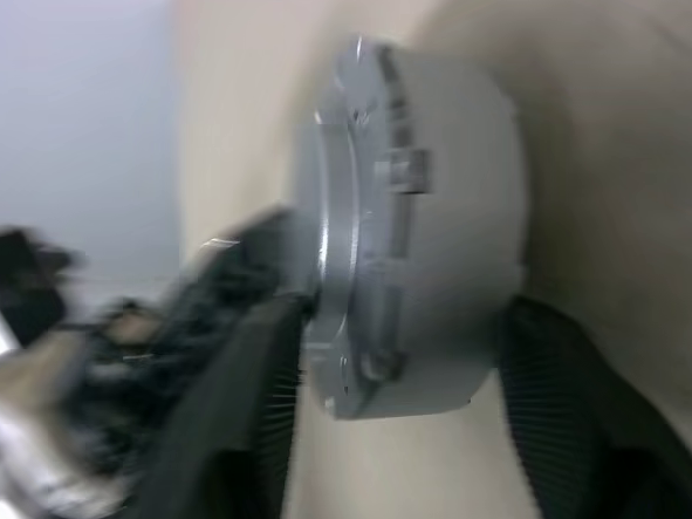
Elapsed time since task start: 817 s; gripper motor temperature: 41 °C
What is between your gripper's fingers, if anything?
A rounded grey housing-like part
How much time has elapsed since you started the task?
817 seconds have elapsed since the task started.
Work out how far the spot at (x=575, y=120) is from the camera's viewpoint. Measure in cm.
8.8 cm.
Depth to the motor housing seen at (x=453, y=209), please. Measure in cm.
7.8 cm.
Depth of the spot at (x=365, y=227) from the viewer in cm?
9.0 cm.
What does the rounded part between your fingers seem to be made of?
Grey metal
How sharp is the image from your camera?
The image is rather blurry, especially toward the left side and in the background.
